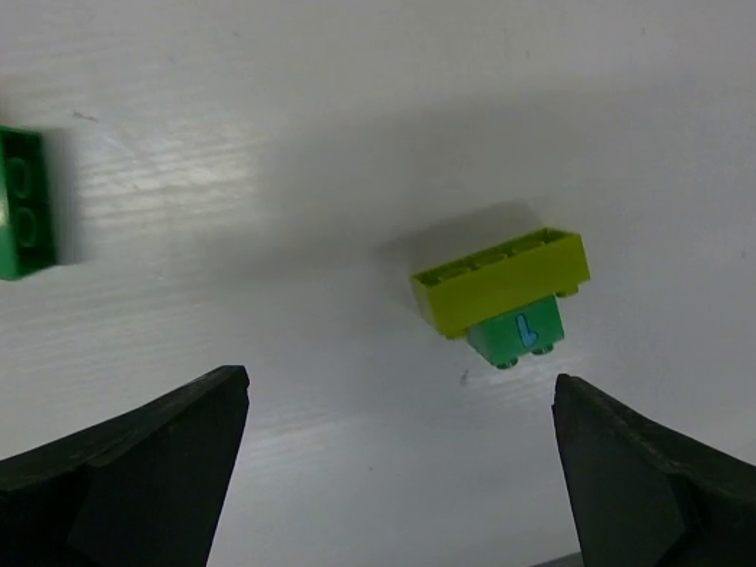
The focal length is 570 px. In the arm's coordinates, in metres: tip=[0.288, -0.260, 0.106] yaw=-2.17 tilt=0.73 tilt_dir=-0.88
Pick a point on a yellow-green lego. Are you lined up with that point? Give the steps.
Yellow-green lego: at (508, 276)
Where the gripper would land if it went straight down: (353, 320)
Offset right in the image ≈ 0.054 m
Offset up in the image ≈ 0.021 m
Image right, in the arm's axes = (cos(yaw), sin(yaw)) = (cos(-2.17), sin(-2.17)) = (-0.564, -0.826)
Image up, in the arm's axes = (-sin(yaw), cos(yaw)) = (0.826, -0.564)
Move = offset right × image right + offset up × image up = 0.054 × (-0.564, -0.826) + 0.021 × (0.826, -0.564) = (-0.013, -0.056) m
Goal = tip + move = (0.288, -0.260) + (-0.013, -0.056) = (0.275, -0.316) m
Distance to move = √((-0.013)² + (-0.056)²) = 0.057 m
Lined up (within 0.02 m)? 0.057 ≥ 0.02, so no
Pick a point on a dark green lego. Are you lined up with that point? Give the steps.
Dark green lego: at (5, 196)
Where the gripper would land if it went straight down: (353, 320)
Offset right in the image ≈ -0.110 m
Offset up in the image ≈ 0.048 m
Image right, in the arm's axes = (cos(yaw), sin(yaw)) = (cos(-2.17), sin(-2.17)) = (-0.564, -0.826)
Image up, in the arm's axes = (-sin(yaw), cos(yaw)) = (0.826, -0.564)
Move = offset right × image right + offset up × image up = -0.110 × (-0.564, -0.826) + 0.048 × (0.826, -0.564) = (0.102, 0.064) m
Goal = tip + move = (0.288, -0.260) + (0.102, 0.064) = (0.390, -0.196) m
Distance to move = √(0.102² + 0.064²) = 0.120 m
Lined up (within 0.02 m)? 0.120 ≥ 0.02, so no
